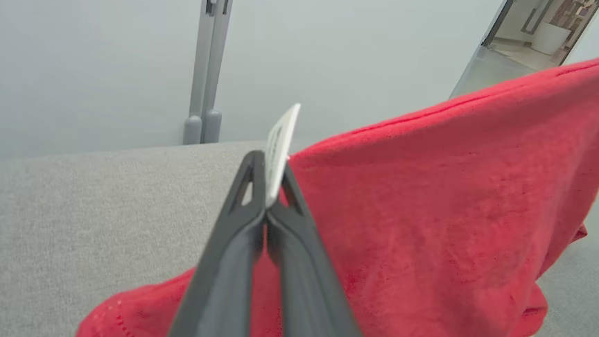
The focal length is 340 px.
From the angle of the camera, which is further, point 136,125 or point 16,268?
point 136,125

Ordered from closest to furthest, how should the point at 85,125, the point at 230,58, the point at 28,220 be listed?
the point at 28,220, the point at 85,125, the point at 230,58

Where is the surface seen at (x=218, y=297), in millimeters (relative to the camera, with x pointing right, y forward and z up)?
(-15, 62, -24)

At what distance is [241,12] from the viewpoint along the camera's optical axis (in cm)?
65.5

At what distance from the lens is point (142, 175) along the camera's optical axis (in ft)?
1.167

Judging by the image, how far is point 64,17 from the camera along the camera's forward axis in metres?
0.481

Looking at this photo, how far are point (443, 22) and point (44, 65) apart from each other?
99.6 centimetres

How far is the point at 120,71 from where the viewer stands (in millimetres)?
579

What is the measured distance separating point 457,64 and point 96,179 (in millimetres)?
1136

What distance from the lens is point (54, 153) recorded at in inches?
23.40

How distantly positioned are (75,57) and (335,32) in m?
0.567

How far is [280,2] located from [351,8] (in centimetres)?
19.5

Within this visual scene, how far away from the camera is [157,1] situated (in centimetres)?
54.7

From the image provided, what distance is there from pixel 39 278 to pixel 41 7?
17.86 inches

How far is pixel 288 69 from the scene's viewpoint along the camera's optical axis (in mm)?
803

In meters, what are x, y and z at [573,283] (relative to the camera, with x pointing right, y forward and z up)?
(0.326, 0.443, -0.137)

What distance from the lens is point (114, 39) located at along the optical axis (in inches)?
21.34

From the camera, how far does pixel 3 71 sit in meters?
0.473

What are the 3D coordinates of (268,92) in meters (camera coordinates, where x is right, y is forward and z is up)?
(-0.076, 0.812, 0.186)

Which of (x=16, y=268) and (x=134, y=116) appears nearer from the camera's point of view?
(x=16, y=268)

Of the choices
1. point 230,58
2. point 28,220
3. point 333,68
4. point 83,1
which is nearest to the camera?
point 28,220

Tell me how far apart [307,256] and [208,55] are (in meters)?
0.670
